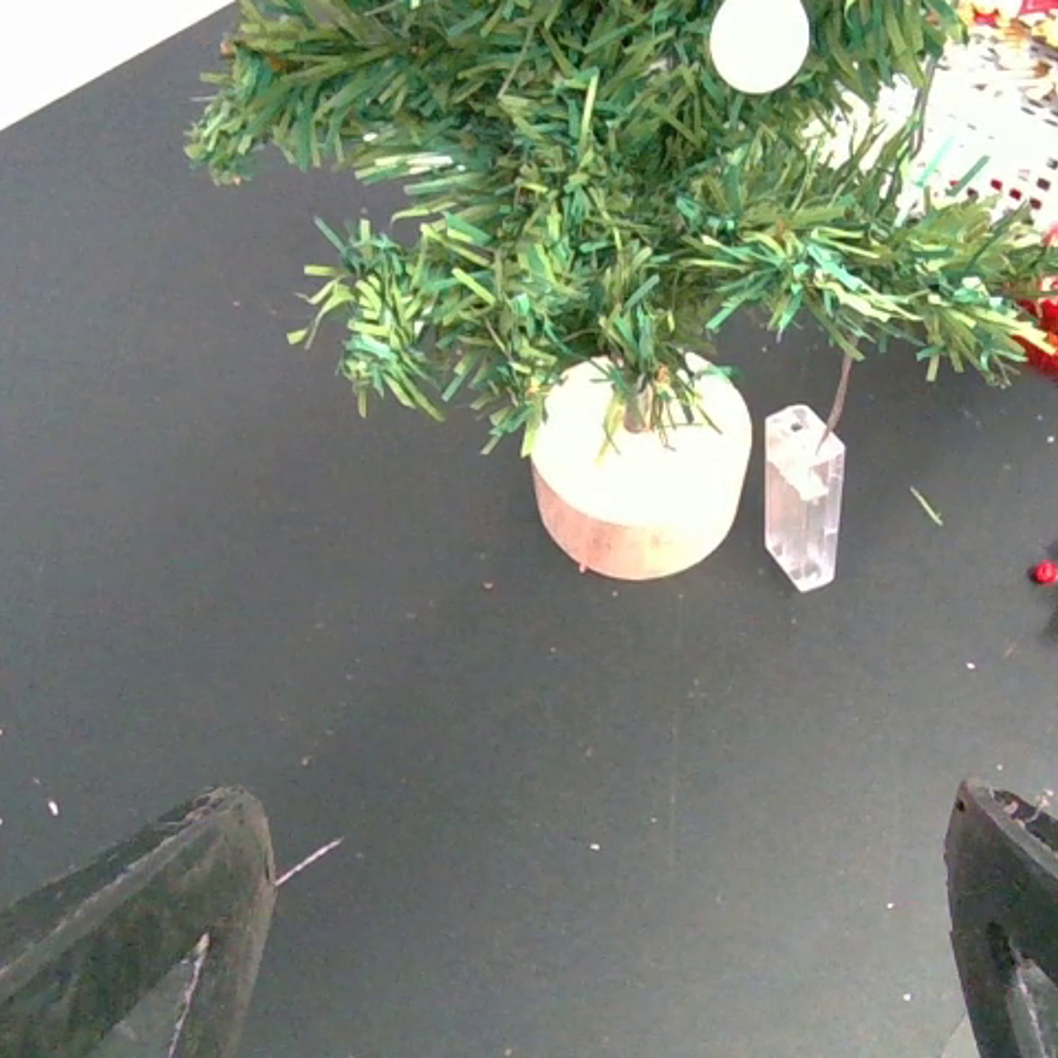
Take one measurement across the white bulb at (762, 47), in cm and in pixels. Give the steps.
Actual span ≈ 1.5 cm
Opposite edges: (710, 47), (810, 47)
Span in the image = 810 - 710 = 100 px
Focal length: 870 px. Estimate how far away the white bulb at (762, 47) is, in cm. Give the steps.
Depth = focal length · actual span / span in the image = 870 · 1.5 / 100 = 13.1 cm
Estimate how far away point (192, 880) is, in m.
0.08
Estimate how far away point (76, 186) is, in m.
0.51
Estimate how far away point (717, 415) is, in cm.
36.4
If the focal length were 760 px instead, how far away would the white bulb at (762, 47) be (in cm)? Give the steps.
Depth = focal length · actual span / span in the image = 760 · 1.5 / 100 = 11.4 cm
